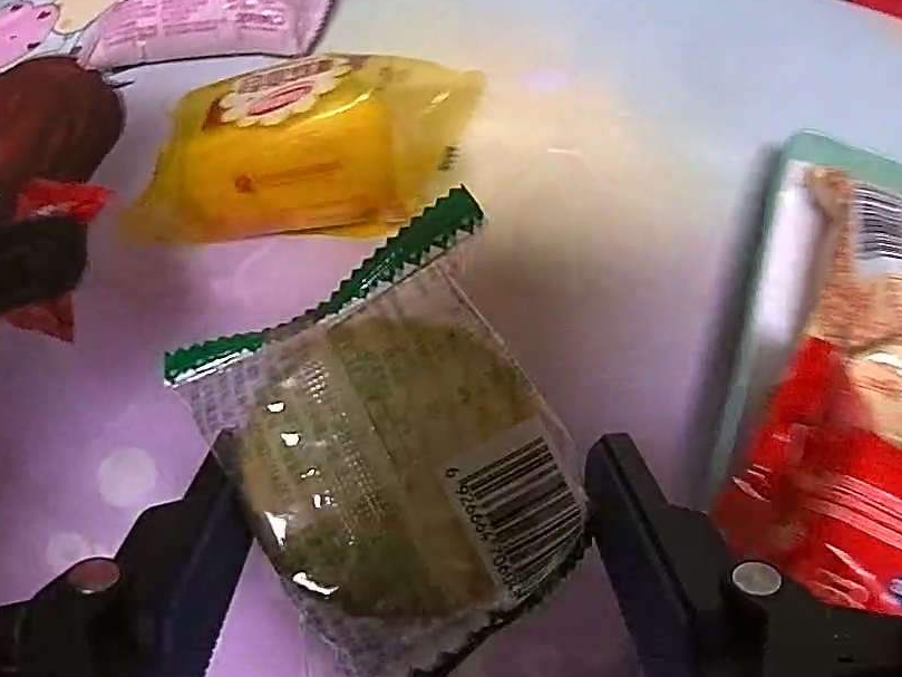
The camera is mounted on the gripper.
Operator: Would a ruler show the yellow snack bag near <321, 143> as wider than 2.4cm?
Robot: Yes
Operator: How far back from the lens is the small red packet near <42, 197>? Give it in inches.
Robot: 6.2in
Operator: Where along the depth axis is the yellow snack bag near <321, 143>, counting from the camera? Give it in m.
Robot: 0.190m
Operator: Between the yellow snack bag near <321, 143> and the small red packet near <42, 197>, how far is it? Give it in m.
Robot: 0.079m
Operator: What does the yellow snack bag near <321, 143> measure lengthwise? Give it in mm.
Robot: 92mm
